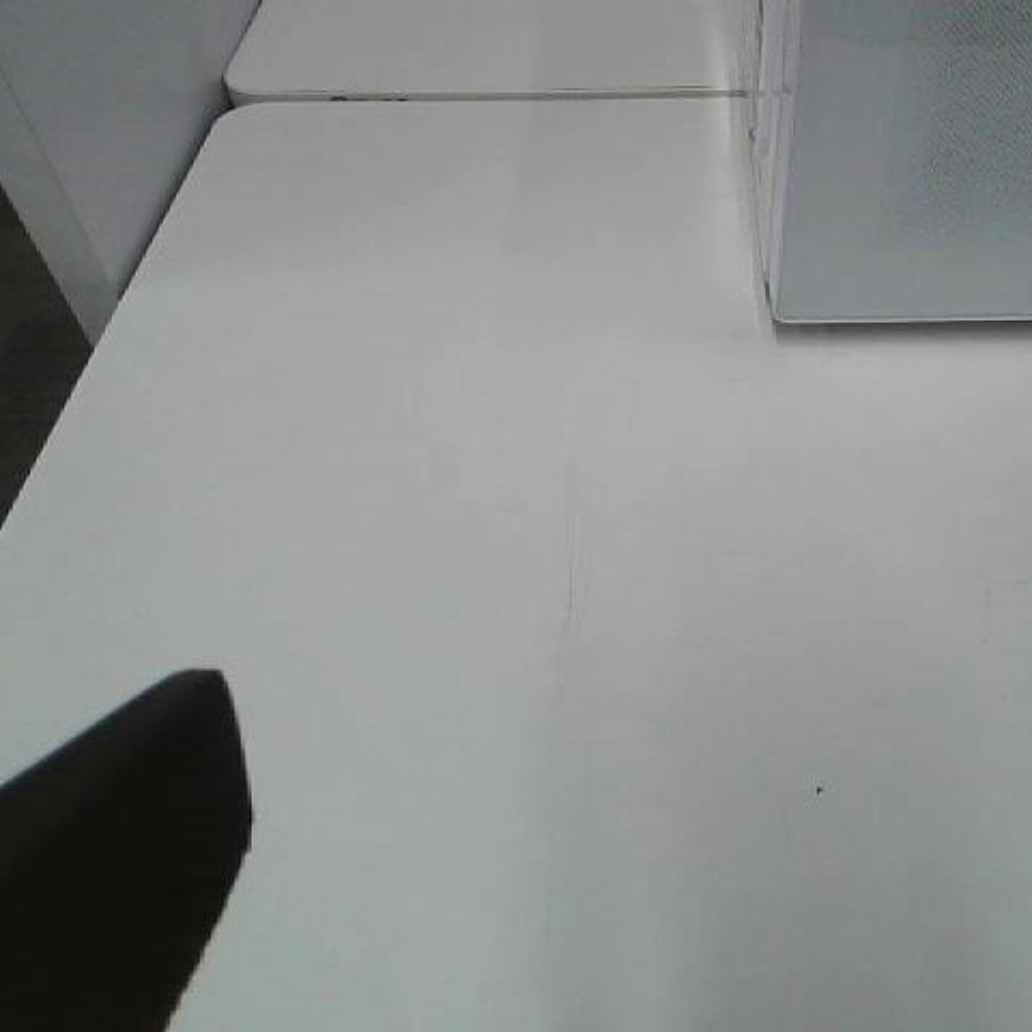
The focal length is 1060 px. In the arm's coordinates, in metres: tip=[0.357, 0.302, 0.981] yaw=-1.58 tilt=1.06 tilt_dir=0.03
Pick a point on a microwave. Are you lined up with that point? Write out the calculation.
Microwave: at (970, 160)
Where the gripper would land, going straight down: below the picture
Offset right in the picture ~ 0.124 m
Offset up in the picture ~ 0.332 m
Picture right, in the arm's axes = (cos(yaw), sin(yaw)) = (cos(-1.58), sin(-1.58)) = (-0.009, -1.000)
Picture up, in the arm's axes = (-sin(yaw), cos(yaw)) = (1.000, -0.009)
Move = offset right * picture right + offset up * picture up = 0.124 * (-0.009, -1.000) + 0.332 * (1.000, -0.009) = (0.331, -0.127) m
New position = tip + move = (0.357, 0.302) + (0.331, -0.127) = (0.688, 0.175) m
Distance to move = sqrt(0.331**2 + (-0.127)**2) = 0.355 m
Lined up (within 0.02 m)? 0.355 >= 0.02, so no
